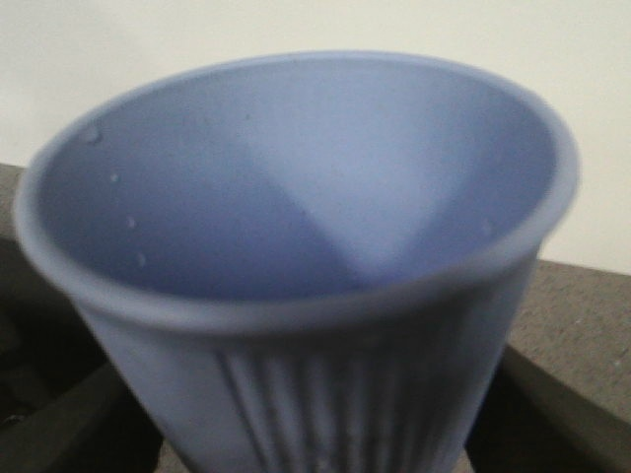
Is the surface at (298, 37) or the surface at (244, 426) the nearer one? Reply in plain English.
Answer:
Comparing the surface at (298, 37) with the surface at (244, 426), the nearer to the camera is the surface at (244, 426).
Along the viewing direction, how far away is the surface at (486, 332)? (in mm) Reply in plain English.
Answer:
From the viewpoint of this photo, the surface at (486, 332) is 63 mm away.
How far is the surface at (199, 175) from me, looking through this camera? (in mm) Reply in plain English.
Answer:
The scene depth at the surface at (199, 175) is 106 mm.
Tell me: the surface at (176, 27) or the surface at (534, 368), which is nearer the camera? Reply in plain English.
Answer:
Between the surface at (534, 368) and the surface at (176, 27), the nearer to the camera turns out to be the surface at (534, 368).
